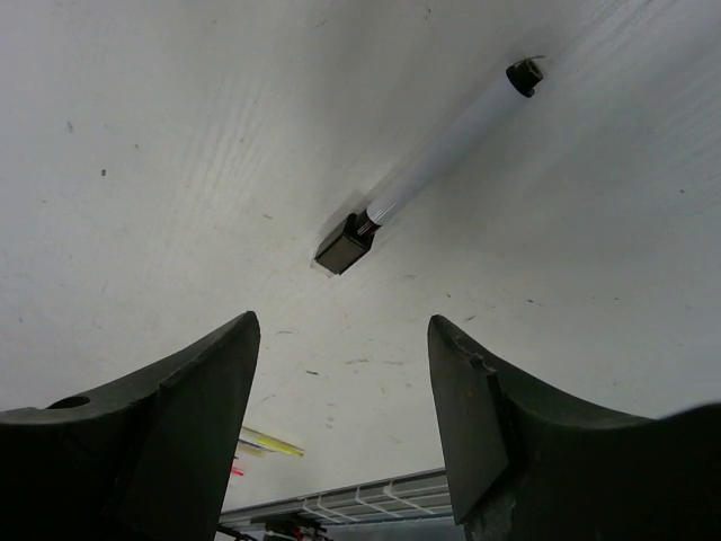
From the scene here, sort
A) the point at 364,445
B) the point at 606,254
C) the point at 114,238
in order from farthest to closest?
1. the point at 364,445
2. the point at 114,238
3. the point at 606,254

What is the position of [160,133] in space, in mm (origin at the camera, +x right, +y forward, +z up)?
(-75, 164, 54)

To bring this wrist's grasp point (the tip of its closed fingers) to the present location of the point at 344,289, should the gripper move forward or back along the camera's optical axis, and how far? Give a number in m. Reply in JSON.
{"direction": "forward", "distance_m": 0.062}

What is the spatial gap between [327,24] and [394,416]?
0.26 m

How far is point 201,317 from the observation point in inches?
10.41

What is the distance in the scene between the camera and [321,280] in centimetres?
21.0

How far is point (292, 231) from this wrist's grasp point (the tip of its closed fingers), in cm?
5.8

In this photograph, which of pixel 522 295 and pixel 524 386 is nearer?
pixel 524 386

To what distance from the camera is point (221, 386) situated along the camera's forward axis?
0.11m

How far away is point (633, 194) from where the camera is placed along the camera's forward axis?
139mm

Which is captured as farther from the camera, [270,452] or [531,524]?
[270,452]

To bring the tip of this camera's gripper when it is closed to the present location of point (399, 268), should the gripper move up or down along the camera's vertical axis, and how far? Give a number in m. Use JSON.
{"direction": "up", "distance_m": 0.020}

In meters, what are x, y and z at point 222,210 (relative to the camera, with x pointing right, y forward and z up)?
(-0.059, 0.188, 0.029)

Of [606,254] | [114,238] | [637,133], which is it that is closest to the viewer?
[637,133]

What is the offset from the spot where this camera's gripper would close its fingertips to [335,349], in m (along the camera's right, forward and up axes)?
(-0.009, 0.108, -0.026)

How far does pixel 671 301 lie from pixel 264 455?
38.7 cm

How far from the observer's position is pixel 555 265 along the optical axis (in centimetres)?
16.9

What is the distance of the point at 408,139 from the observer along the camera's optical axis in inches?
5.61

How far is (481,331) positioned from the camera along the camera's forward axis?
0.699ft

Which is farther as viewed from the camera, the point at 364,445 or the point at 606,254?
the point at 364,445

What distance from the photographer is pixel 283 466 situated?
1.560 ft

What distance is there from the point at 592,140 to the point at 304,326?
0.17m

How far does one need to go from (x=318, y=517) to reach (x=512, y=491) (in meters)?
0.69

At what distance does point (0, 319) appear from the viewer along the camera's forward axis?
34.1 cm

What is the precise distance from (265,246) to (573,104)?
13.4 centimetres

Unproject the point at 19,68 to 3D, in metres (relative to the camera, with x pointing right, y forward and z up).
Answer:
(-0.122, 0.156, 0.075)

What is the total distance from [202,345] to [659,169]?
141 mm
